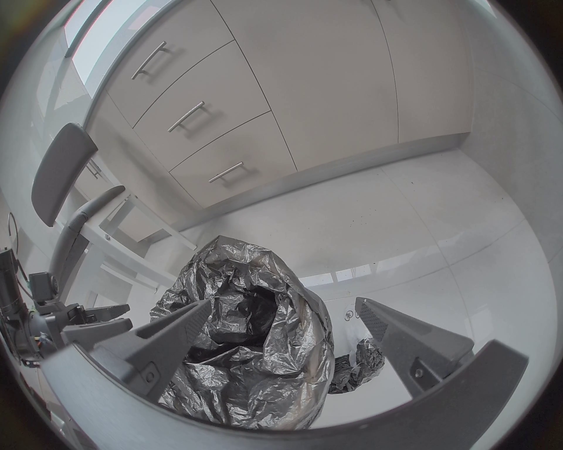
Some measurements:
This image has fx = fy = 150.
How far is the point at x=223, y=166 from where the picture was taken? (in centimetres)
It's roughly 50.0 cm from the lens.
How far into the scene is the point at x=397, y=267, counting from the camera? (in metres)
Its depth is about 0.305 m.
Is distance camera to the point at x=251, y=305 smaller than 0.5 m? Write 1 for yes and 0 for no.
1
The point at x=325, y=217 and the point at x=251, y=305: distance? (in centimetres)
38.4 cm or so.
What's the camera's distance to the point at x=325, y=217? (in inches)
The point at x=325, y=217 sits about 19.4 in away.
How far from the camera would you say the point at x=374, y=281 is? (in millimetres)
I'd say 314 mm.
